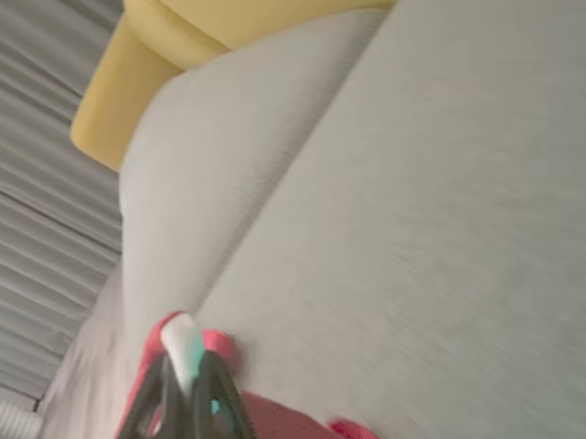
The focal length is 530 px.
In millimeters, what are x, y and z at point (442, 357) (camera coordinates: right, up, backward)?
(52, -48, -191)

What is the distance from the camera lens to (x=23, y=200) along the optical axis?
345.8 centimetres

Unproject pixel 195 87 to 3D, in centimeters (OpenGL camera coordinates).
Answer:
(-24.6, 32.6, -138.0)

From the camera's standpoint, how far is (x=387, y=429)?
7.46 inches

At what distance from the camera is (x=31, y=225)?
11.491 ft

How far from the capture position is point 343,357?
0.758ft

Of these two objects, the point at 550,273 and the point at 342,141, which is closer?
the point at 550,273

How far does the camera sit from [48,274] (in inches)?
141.62

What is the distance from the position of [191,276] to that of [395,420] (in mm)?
469

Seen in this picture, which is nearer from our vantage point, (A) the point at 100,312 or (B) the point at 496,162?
(B) the point at 496,162

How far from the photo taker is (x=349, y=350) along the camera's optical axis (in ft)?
0.755

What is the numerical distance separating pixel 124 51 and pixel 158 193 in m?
1.836

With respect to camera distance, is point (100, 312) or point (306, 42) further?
point (100, 312)

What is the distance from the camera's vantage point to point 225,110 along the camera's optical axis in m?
0.863

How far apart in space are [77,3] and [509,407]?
3.739 metres

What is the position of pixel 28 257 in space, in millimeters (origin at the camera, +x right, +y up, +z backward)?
(-1873, -236, -3533)

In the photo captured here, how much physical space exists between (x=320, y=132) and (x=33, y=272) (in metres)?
3.668

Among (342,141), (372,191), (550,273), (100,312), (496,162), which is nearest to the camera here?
(550,273)

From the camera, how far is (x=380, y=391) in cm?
20.3

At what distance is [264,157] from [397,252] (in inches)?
15.48

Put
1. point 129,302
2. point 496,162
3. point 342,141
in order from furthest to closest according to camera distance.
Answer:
1. point 129,302
2. point 342,141
3. point 496,162

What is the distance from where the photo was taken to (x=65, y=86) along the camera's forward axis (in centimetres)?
341.1

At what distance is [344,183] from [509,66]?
0.324 feet
